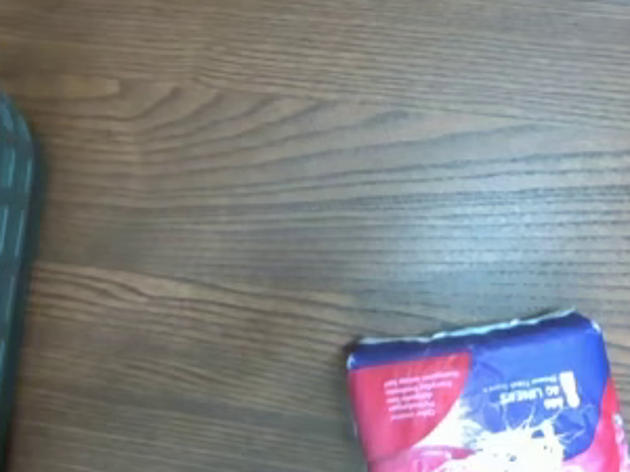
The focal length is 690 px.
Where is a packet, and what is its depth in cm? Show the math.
Pixel: (488, 418)
Edges: (370, 470), (622, 433)
Size in the image = √((622 - 370)² + (470 - 433)²) = 255 px
Real size ≈ 12.8 cm
Distance from the camera = focal length · real size / size in the image = 690 · 12.8 / 255 = 34.6 cm
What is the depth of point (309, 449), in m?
0.403
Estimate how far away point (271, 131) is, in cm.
43.7
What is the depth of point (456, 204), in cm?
41.9
